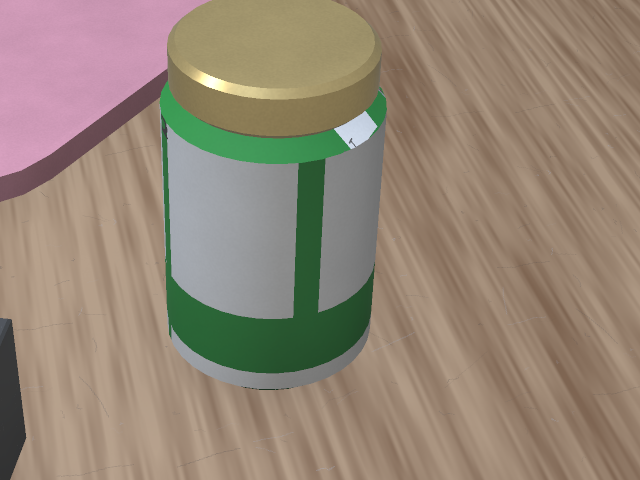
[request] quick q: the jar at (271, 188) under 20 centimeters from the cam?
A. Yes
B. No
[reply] B
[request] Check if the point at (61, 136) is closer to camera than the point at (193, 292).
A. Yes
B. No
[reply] B
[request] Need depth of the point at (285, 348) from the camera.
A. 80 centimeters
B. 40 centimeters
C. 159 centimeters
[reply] B
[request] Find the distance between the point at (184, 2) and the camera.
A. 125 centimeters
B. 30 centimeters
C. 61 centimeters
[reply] C
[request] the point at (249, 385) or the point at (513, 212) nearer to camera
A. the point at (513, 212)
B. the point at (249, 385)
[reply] B
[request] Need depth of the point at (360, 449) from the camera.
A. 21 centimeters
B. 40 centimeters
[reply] B
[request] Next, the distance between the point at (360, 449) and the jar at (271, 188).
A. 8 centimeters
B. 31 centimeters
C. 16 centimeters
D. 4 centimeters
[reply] A
